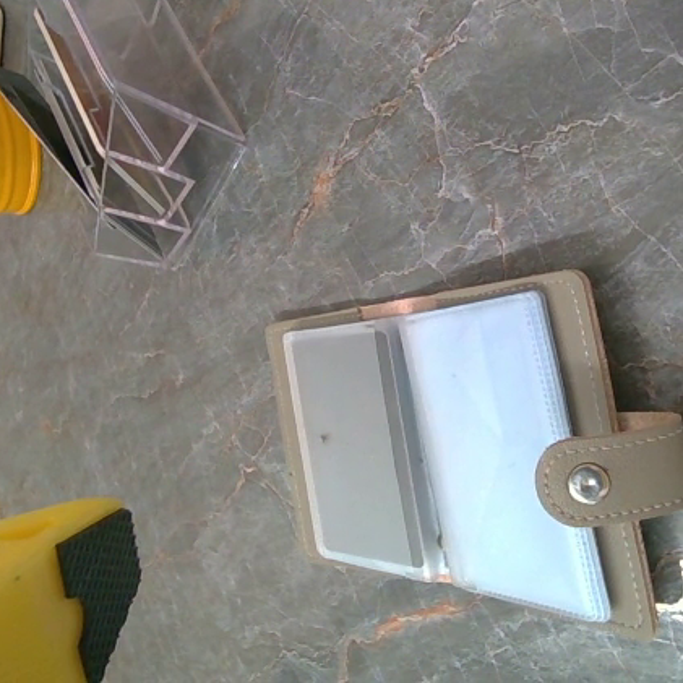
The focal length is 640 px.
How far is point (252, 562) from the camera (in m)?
0.32
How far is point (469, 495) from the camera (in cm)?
20.6
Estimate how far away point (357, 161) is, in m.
0.24
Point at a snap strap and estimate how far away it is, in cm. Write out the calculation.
Position in the image: (612, 474)
Opposite edges: (605, 434), (622, 522)
Span in pixels = √((622 − 605)² + (522 − 434)²) = 90 px
True span ≈ 2.1 cm
Depth = focal length × true span ÷ span in pixels = 640 × 2.1 ÷ 90 = 14.9 cm
